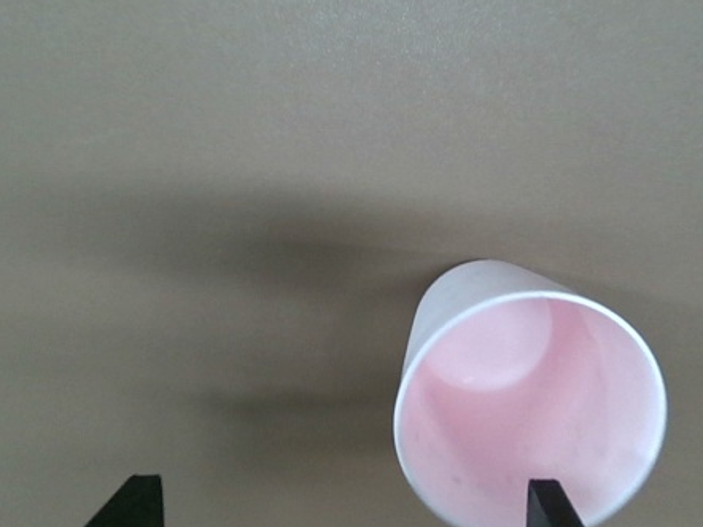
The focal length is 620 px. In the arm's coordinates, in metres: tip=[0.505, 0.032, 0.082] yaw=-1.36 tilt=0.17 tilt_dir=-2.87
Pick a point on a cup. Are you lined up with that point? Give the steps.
Cup: at (528, 386)
Spot straight below the gripper: (358, 358)
Offset right in the picture ≈ 0.066 m
Offset up in the picture ≈ -0.008 m
Picture right, in the arm's axes = (cos(yaw), sin(yaw)) = (cos(-1.36), sin(-1.36)) = (0.209, -0.978)
Picture up, in the arm's axes = (-sin(yaw), cos(yaw)) = (0.978, 0.209)
Move = offset right × picture right + offset up × picture up = 0.066 × (0.209, -0.978) + (-0.008) × (0.978, 0.209) = (0.006, -0.066) m
New position = tip + move = (0.505, 0.032) + (0.006, -0.066) = (0.511, -0.034) m
Length of the move = √(0.006² + (-0.066)²) = 0.066 m
Lined up (within 0.02 m)? 0.066 ≥ 0.02, so no
